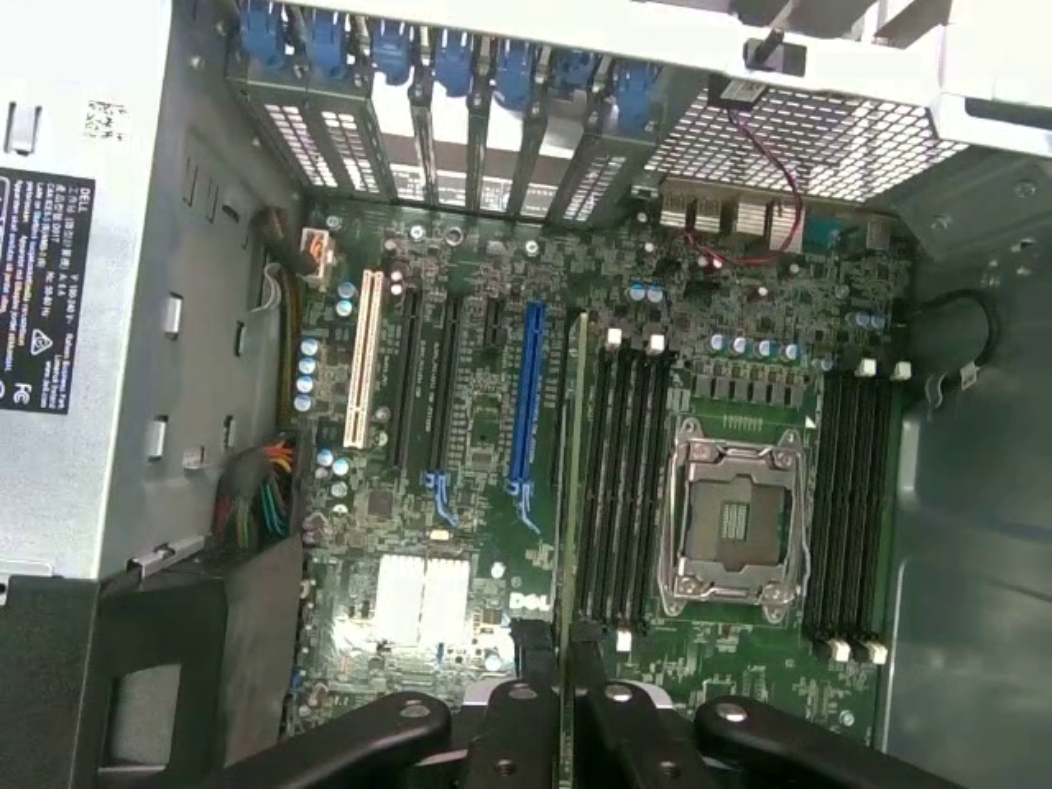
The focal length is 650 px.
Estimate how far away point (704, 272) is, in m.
0.340
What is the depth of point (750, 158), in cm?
27.8
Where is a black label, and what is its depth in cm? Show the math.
Pixel: (41, 288)
Endpoints: (47, 175), (47, 413)
Apparent size = 413 - 175 = 238 px
Real size ≈ 6.5 cm
Distance = focal length · real size / apparent size = 650 · 6.5 / 238 = 17.8 cm
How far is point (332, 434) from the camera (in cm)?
31.6
